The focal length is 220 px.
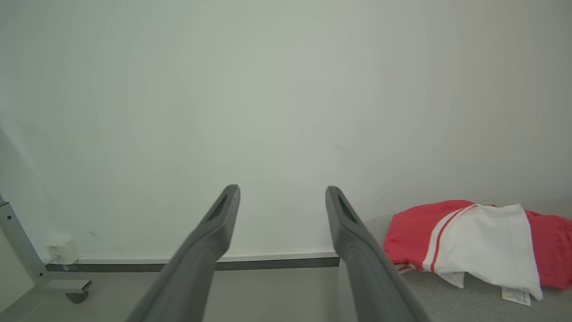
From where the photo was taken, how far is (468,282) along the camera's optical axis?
0.265 m

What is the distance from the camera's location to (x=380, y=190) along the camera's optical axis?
67.2cm

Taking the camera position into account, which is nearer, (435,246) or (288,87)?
(435,246)

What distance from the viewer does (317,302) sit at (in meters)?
0.665

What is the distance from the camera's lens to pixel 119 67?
1.945 ft

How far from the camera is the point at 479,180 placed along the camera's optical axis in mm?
637

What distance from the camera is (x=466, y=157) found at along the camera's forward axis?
2.017ft

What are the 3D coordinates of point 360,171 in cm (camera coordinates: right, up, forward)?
(23.0, 2.5, 65.5)

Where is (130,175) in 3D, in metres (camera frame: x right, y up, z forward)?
(-0.499, 0.011, 0.706)

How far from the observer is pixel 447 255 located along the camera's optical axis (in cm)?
26.1

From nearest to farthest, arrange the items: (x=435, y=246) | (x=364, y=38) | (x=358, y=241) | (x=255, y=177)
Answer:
(x=358, y=241) < (x=435, y=246) < (x=364, y=38) < (x=255, y=177)

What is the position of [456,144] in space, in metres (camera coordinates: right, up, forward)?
(0.490, 0.099, 0.605)

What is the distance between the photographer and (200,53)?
0.570 meters

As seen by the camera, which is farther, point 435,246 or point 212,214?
point 435,246

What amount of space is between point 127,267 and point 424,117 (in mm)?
1141

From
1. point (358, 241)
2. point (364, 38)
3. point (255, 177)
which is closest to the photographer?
point (358, 241)

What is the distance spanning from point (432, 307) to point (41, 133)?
1.098 meters

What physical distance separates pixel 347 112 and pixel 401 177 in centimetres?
25.8

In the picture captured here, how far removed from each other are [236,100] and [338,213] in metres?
0.588

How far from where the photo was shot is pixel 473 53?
1.708 feet

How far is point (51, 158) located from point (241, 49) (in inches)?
28.92

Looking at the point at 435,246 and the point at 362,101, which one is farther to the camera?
the point at 362,101

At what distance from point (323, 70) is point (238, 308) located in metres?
0.734
